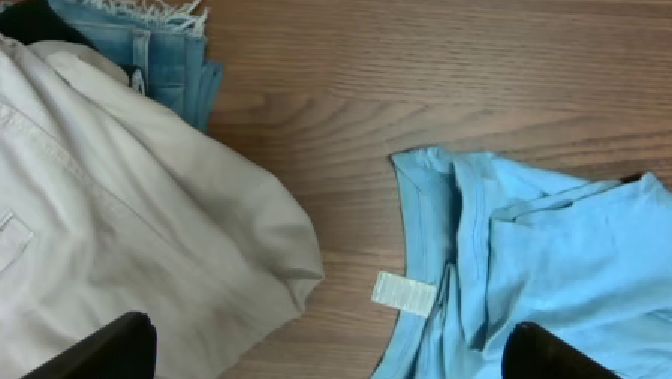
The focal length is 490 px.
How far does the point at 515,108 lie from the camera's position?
0.395m

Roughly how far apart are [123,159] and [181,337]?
0.382 ft

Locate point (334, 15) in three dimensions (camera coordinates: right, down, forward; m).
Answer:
(-0.001, -0.143, 0.394)

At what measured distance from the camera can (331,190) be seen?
1.315 feet

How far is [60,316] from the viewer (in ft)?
0.972

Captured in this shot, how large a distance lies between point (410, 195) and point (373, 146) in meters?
0.050

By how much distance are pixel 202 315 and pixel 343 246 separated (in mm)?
133

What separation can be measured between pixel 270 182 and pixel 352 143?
0.098 m

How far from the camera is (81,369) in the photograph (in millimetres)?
70

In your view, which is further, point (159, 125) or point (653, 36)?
point (653, 36)

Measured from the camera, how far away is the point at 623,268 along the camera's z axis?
0.395 metres

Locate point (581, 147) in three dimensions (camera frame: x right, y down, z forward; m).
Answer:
(0.201, -0.034, 0.396)

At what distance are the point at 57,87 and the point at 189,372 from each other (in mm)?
189

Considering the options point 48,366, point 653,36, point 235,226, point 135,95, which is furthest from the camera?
point 653,36

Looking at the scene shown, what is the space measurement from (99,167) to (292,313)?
15.2 cm

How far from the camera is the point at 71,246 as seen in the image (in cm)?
28.4

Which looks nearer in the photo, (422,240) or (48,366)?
(48,366)

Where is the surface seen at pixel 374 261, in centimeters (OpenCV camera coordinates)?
(3.2, 5.9, 40.3)

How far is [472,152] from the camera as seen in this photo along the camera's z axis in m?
0.397

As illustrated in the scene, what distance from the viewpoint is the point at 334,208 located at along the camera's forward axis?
0.402 m

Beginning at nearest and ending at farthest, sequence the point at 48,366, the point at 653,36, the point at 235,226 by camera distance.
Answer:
the point at 48,366 < the point at 235,226 < the point at 653,36

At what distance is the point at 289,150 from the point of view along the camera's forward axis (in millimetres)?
400

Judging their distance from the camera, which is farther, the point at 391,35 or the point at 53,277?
the point at 391,35
